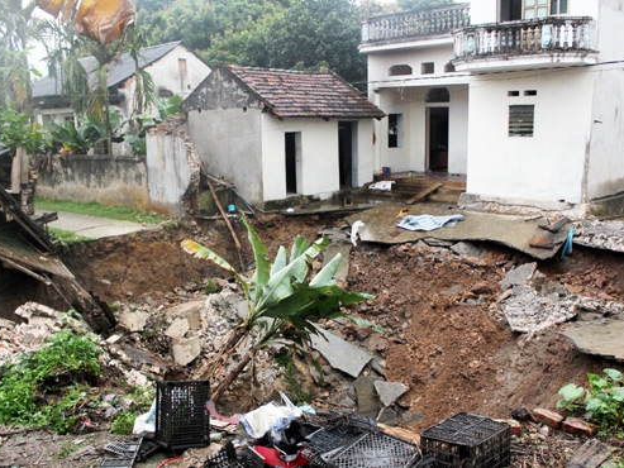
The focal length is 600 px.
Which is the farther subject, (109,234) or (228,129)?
(228,129)

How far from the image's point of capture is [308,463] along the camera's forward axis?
16.6 ft

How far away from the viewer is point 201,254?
26.1ft

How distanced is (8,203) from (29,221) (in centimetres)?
63

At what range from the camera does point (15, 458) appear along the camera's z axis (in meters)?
5.67

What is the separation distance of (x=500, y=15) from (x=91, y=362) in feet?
41.7

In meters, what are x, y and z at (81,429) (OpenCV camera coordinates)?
(-2.49, 2.11, 6.51)

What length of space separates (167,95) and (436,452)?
22607 millimetres

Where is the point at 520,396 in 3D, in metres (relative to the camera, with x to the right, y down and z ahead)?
(3.09, 2.40, 8.77)

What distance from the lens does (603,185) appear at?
48.9 feet

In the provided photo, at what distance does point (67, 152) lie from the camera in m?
19.3

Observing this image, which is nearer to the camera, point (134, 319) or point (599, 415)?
point (599, 415)

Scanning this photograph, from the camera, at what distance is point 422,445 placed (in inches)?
198

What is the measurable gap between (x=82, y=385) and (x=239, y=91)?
10997 millimetres

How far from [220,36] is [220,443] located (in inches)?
1080

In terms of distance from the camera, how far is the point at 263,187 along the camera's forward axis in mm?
16640

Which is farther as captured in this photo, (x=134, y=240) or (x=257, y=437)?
(x=134, y=240)

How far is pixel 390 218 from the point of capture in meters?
15.8

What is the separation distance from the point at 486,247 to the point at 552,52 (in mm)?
4657

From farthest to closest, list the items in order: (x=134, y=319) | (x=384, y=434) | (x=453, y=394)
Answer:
(x=134, y=319) > (x=453, y=394) > (x=384, y=434)

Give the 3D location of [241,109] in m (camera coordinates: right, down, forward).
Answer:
(-1.99, -3.51, 16.86)

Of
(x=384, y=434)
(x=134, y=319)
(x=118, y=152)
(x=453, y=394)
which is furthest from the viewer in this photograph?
(x=118, y=152)

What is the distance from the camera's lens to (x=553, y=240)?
12.5m
